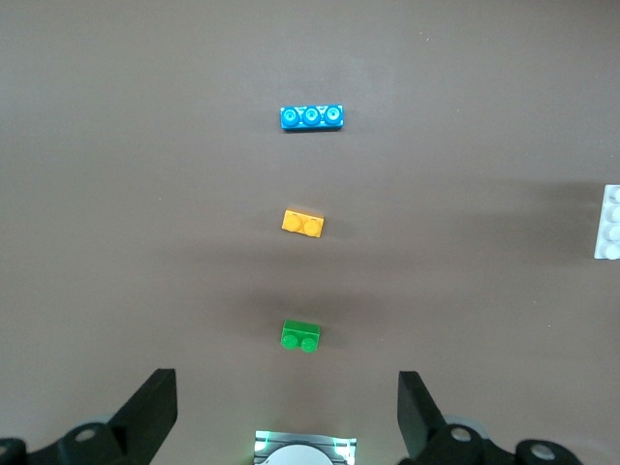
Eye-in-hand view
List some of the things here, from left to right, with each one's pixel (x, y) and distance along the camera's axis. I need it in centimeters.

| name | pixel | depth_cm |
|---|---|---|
| yellow toy brick | [294, 221] | 59.7 |
| green toy brick | [295, 334] | 63.1 |
| blue toy brick | [322, 117] | 55.9 |

